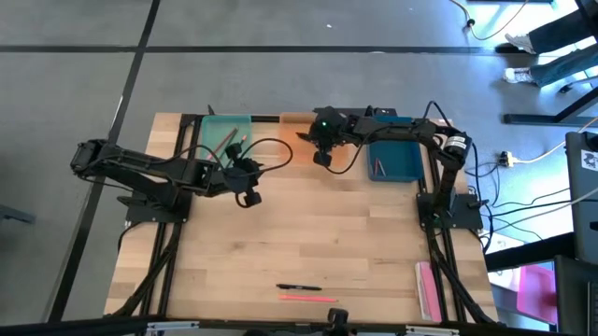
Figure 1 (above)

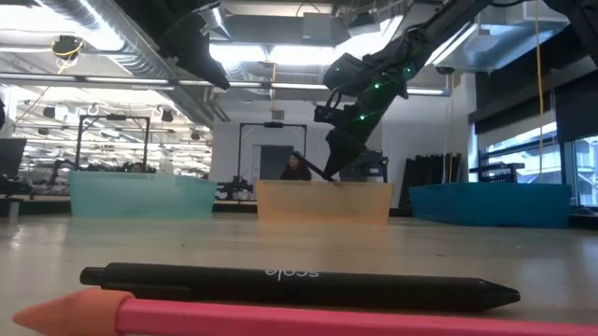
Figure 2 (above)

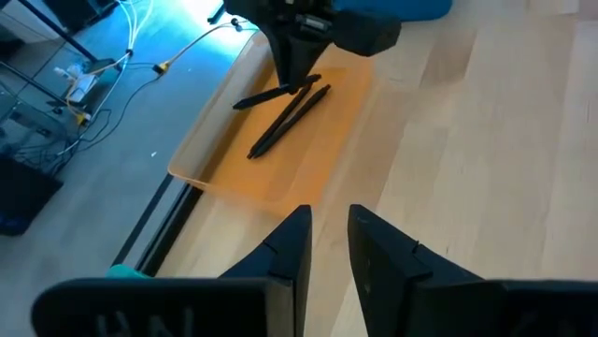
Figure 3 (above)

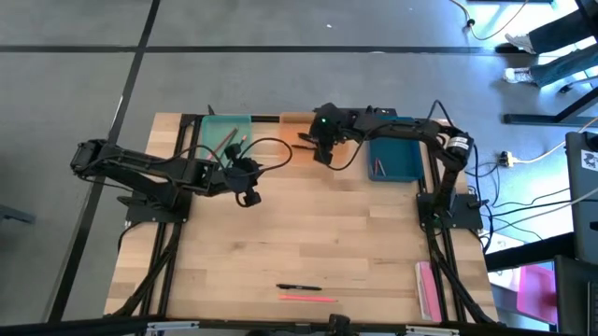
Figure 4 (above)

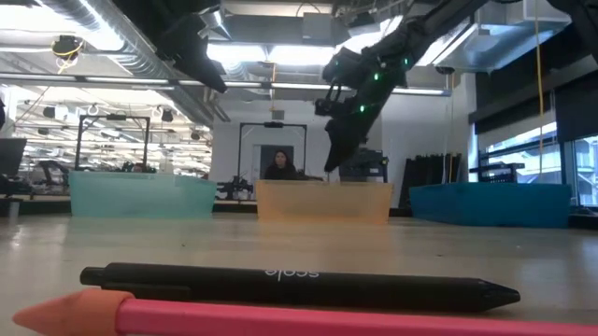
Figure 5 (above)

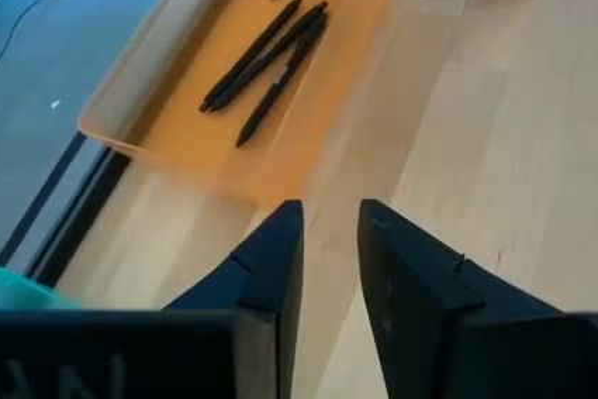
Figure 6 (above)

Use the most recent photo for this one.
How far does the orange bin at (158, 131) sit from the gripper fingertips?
roughly 0.341 m
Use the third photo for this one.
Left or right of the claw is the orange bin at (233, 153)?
left
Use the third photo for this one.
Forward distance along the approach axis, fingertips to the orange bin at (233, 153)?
roughly 0.323 m
